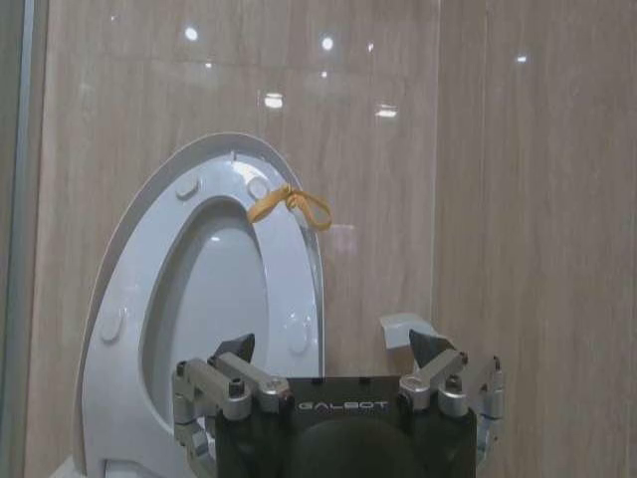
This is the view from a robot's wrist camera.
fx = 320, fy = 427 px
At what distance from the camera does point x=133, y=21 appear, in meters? 0.759 meters
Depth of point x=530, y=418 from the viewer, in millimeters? 355 millimeters
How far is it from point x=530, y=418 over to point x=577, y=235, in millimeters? 162 millimeters
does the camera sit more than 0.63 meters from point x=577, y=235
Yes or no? no
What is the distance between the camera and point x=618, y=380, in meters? 0.251 meters
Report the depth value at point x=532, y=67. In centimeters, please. 38.4 centimeters
